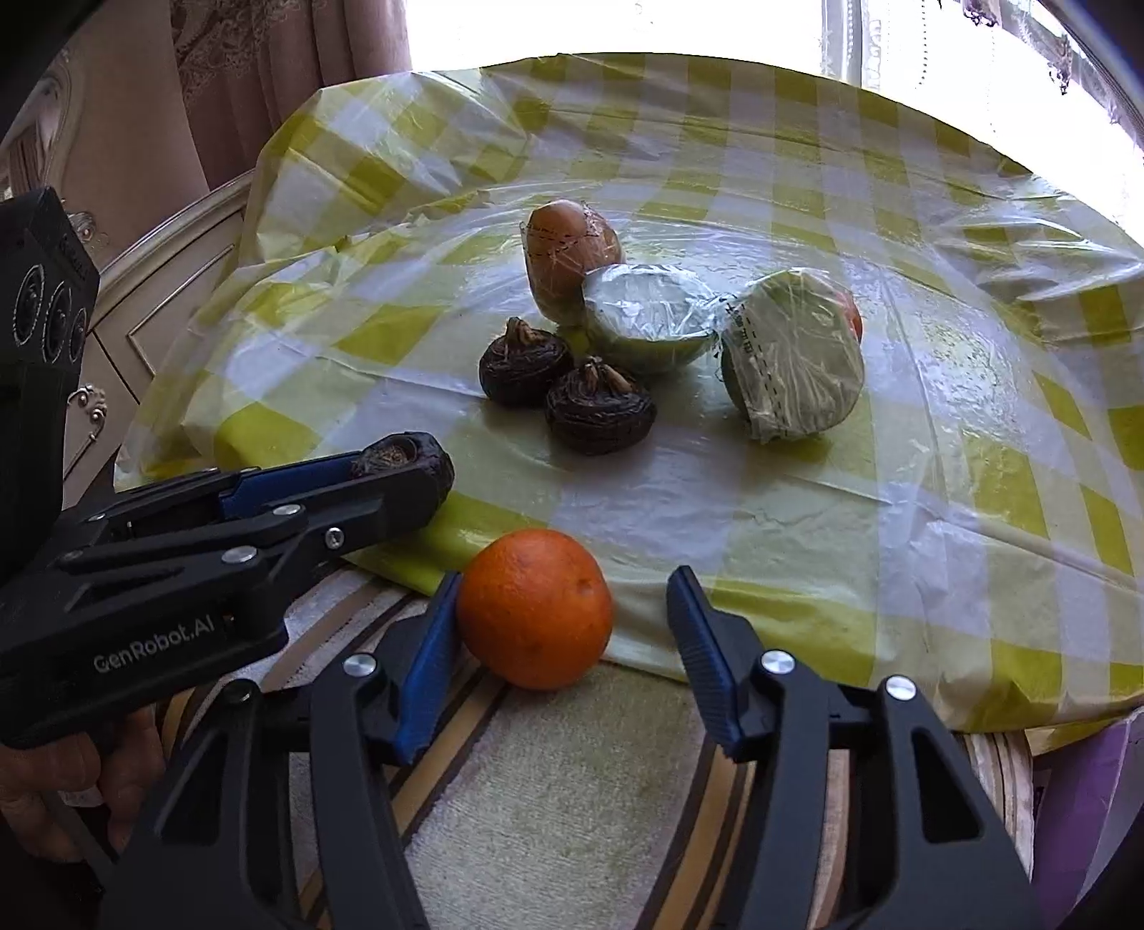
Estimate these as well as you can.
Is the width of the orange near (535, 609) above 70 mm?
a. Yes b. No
b.

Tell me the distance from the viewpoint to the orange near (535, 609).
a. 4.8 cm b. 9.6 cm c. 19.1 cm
b.

